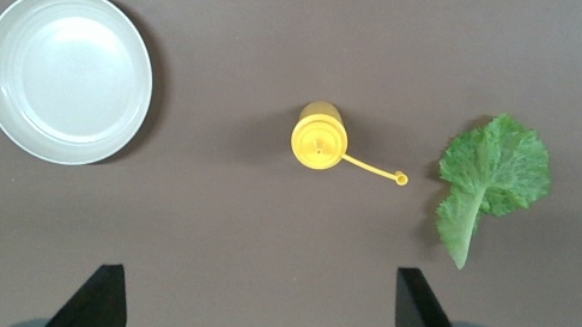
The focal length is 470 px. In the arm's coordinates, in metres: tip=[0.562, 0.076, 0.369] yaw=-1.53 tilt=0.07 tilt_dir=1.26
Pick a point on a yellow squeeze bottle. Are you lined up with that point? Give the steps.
Yellow squeeze bottle: pixel (320, 135)
Spot straight below the gripper: (298, 157)
Offset right in the image ≈ 0.018 m
Offset up in the image ≈ 0.018 m
Image right, in the arm's axes = (cos(yaw), sin(yaw)) = (cos(-1.53), sin(-1.53)) = (0.041, -0.999)
Image up, in the arm's axes = (-sin(yaw), cos(yaw)) = (0.999, 0.041)
Move = offset right × image right + offset up × image up = 0.018 × (0.041, -0.999) + 0.018 × (0.999, 0.041) = (0.019, -0.017) m
New position = tip + move = (0.562, 0.076) + (0.019, -0.017) = (0.581, 0.059) m
Length of the move = √(0.019² + (-0.017)²) = 0.025 m
Lined up (within 0.02 m)? 0.025 ≥ 0.02, so no
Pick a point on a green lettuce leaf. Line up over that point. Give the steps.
Green lettuce leaf: pixel (493, 176)
Spot straight below the gripper: (298, 157)
Offset right in the image ≈ 0.205 m
Offset up in the image ≈ -0.045 m
Image right, in the arm's axes = (cos(yaw), sin(yaw)) = (cos(-1.53), sin(-1.53)) = (0.041, -0.999)
Image up, in the arm's axes = (-sin(yaw), cos(yaw)) = (0.999, 0.041)
Move = offset right × image right + offset up × image up = 0.205 × (0.041, -0.999) + (-0.045) × (0.999, 0.041) = (-0.037, -0.207) m
New position = tip + move = (0.562, 0.076) + (-0.037, -0.207) = (0.525, -0.131) m
Length of the move = √((-0.037)² + (-0.207)²) = 0.210 m
Lined up before the move (within 0.02 m)? 0.210 ≥ 0.02, so no
